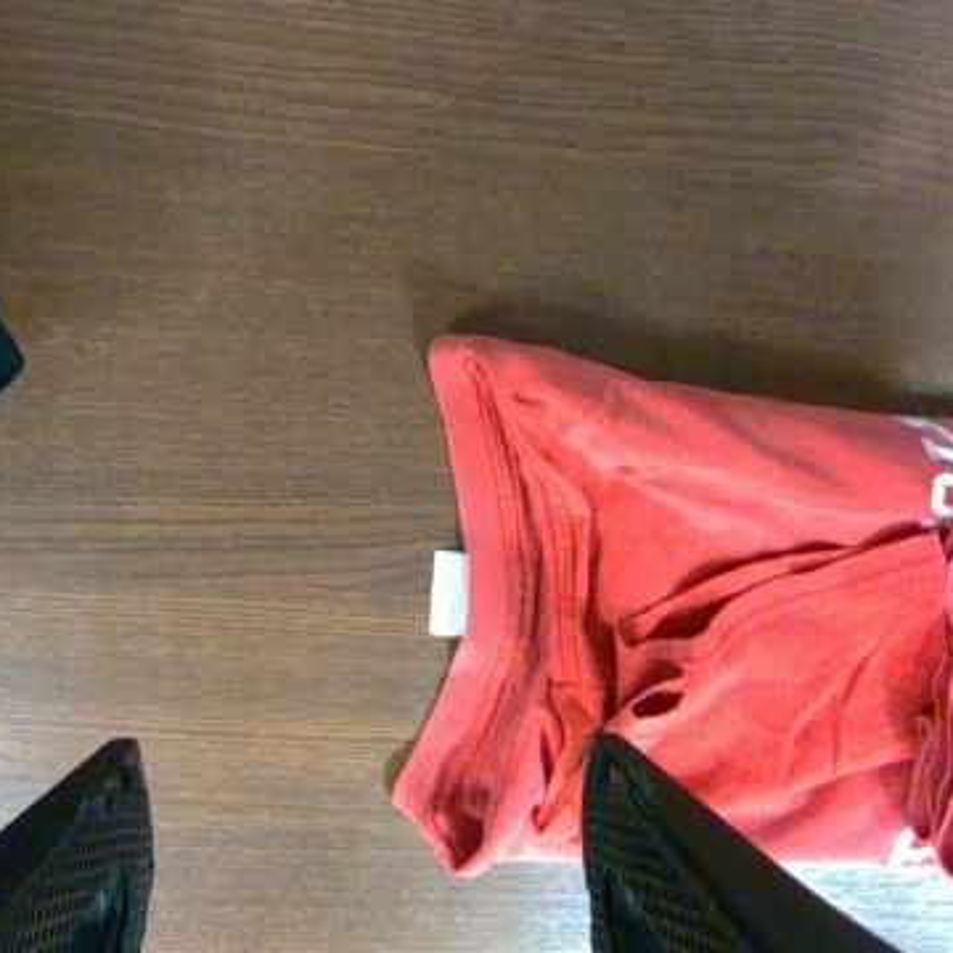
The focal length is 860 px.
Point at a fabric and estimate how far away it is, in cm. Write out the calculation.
Position in the image: (726, 559)
Endpoints: (803, 855), (840, 412)
Apparent size = √((840 − 803)² + (855 − 412)²) = 445 px
Real size ≈ 18.3 cm
Depth = focal length × real size / apparent size = 860 × 18.3 / 445 = 35.4 cm
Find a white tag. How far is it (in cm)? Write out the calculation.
Position in the image: (451, 583)
Endpoints: (448, 551), (448, 636)
Apparent size = 636 − 551 = 85 px
Real size ≈ 3.4 cm
Depth = focal length × real size / apparent size = 860 × 3.4 / 85 = 34.4 cm
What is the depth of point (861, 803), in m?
0.349
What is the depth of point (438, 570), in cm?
34.3
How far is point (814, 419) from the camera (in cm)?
32.0
